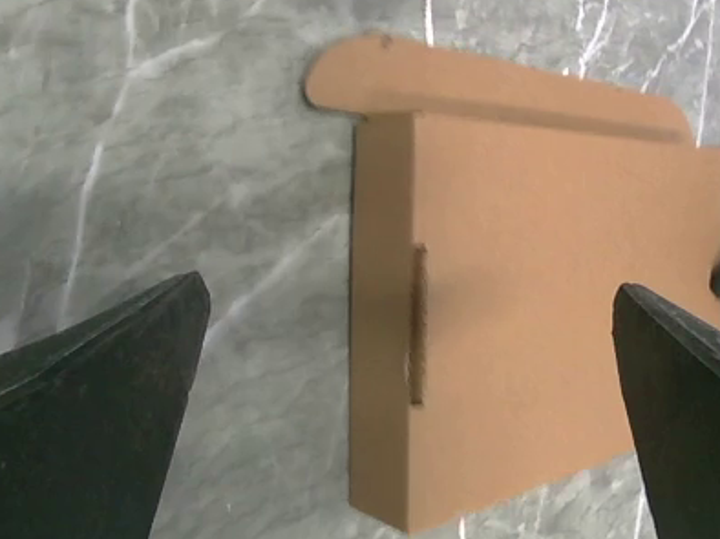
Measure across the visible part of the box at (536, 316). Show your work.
Real span ≈ 16.2 cm
Edges: (509, 63), (554, 479)
Apparent span = √((554 − 509)² + (479 − 63)²) = 418 px
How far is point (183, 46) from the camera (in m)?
0.205
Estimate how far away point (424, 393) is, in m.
0.222
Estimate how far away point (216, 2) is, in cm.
21.1
